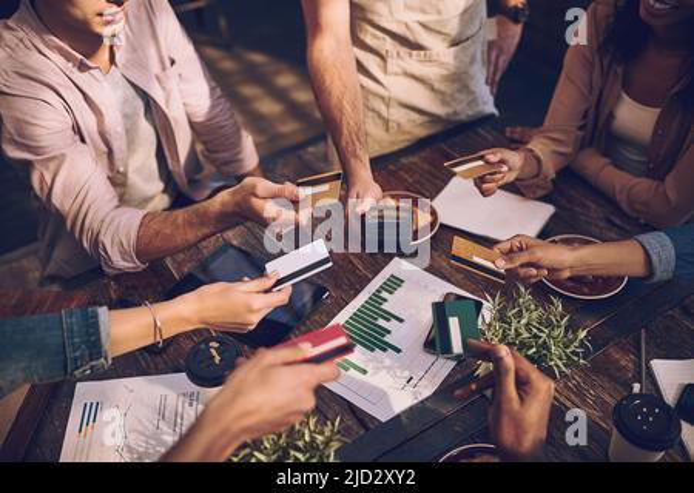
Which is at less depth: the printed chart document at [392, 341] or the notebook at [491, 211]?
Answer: The printed chart document
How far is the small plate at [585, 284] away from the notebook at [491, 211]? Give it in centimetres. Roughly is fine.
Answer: Approximately 19 centimetres
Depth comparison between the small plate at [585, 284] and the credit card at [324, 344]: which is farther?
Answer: The small plate
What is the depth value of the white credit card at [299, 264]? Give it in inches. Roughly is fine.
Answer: Approximately 44 inches
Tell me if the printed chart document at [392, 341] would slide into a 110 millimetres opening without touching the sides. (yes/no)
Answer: No
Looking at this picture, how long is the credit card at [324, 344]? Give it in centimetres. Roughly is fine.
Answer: Approximately 9 centimetres
